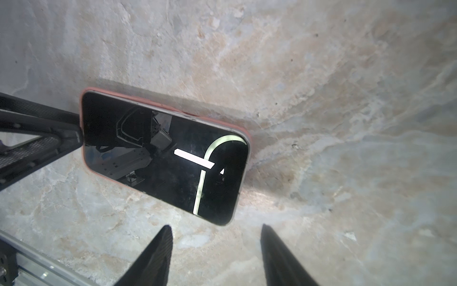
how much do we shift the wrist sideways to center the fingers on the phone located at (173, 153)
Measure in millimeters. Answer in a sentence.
The lateral move that lines the hand up with the phone located at (173, 153) is 33 millimeters left.

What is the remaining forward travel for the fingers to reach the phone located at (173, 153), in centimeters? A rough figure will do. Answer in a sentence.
The remaining forward travel before the fingers are even with the phone located at (173, 153) is 5 centimeters.

